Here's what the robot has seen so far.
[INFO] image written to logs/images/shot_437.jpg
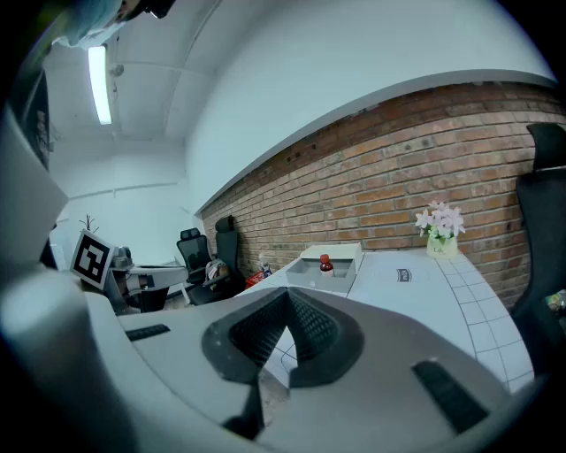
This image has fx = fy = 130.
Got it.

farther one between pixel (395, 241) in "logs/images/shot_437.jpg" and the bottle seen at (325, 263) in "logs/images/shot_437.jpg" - Pixel (395, 241) in "logs/images/shot_437.jpg".
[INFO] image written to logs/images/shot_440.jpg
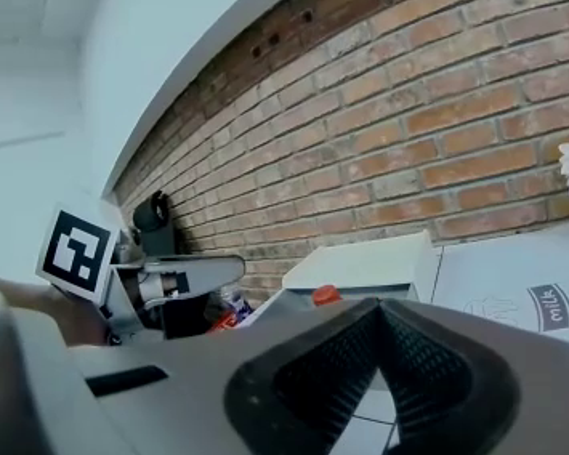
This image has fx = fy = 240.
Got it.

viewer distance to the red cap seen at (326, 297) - 11.0 in.
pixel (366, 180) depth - 20.6 in.
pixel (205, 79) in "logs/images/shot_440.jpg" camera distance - 31.9 in.
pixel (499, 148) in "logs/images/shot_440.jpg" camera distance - 11.9 in.
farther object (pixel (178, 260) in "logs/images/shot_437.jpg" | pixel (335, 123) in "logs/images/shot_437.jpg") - Pixel (178, 260) in "logs/images/shot_437.jpg".
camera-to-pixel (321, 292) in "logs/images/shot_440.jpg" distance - 11.3 in.
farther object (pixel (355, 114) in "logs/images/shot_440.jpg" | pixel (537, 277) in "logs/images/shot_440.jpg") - Pixel (355, 114) in "logs/images/shot_440.jpg".
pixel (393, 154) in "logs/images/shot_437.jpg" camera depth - 17.9 in.
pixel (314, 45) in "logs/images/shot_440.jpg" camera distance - 19.1 in.
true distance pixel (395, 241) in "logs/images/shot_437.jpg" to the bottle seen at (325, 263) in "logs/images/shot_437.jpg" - 15.3 in.
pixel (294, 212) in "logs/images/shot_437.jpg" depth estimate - 34.9 in.
